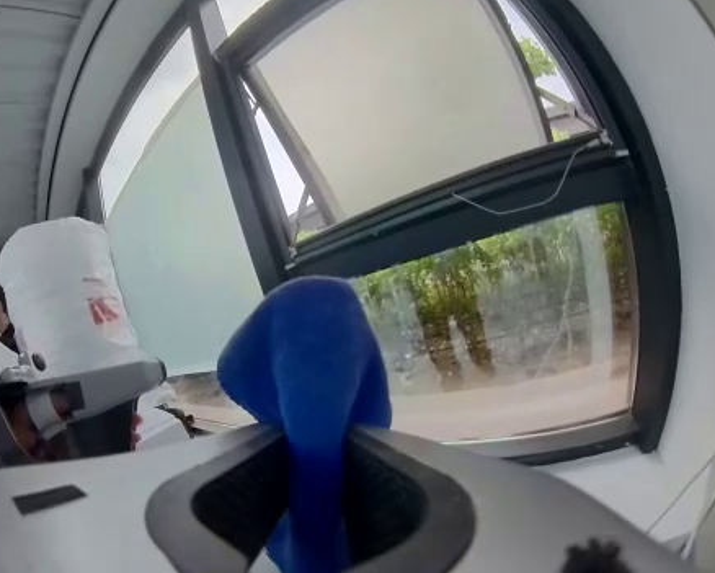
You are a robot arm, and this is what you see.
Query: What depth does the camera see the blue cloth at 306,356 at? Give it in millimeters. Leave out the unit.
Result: 91
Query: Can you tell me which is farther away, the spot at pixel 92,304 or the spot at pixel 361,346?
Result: spot at pixel 92,304
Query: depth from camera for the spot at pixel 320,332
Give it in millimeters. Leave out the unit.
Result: 97
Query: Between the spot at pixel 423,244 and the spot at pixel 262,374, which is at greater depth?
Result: spot at pixel 423,244
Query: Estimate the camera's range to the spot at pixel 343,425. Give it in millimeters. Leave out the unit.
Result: 82
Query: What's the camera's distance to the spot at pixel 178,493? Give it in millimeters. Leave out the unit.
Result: 38
